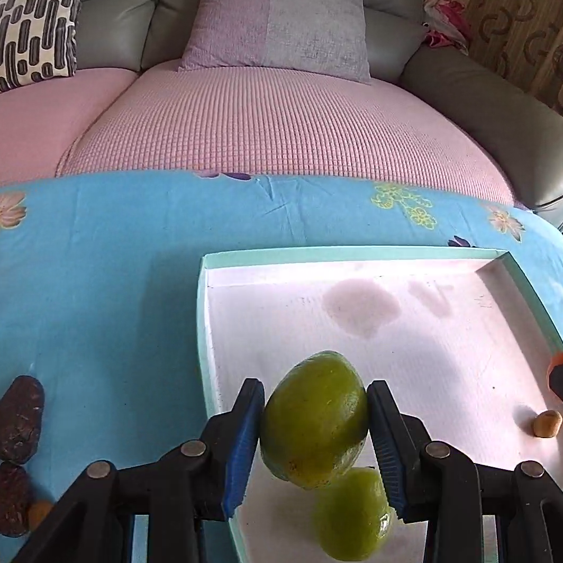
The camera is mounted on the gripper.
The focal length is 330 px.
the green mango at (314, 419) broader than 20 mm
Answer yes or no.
yes

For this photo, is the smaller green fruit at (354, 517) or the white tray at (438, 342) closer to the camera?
smaller green fruit

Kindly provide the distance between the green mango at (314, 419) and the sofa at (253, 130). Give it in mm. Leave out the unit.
357

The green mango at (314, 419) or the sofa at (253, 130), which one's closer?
green mango

